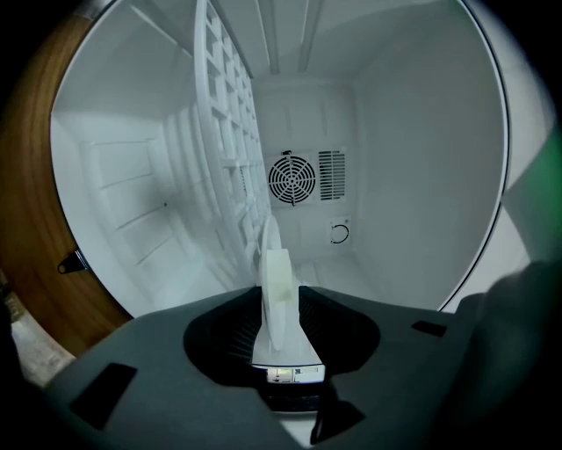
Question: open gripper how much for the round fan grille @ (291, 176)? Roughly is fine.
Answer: About 9 cm

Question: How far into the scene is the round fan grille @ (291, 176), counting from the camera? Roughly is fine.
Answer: About 23 cm

